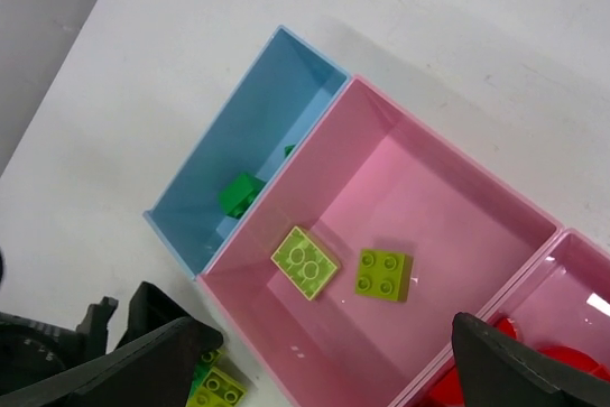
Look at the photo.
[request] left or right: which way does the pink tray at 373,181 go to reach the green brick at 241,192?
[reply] left
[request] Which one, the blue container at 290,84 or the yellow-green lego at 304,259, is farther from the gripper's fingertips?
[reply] the blue container
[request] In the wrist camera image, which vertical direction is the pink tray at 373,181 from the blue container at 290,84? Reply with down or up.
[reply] down
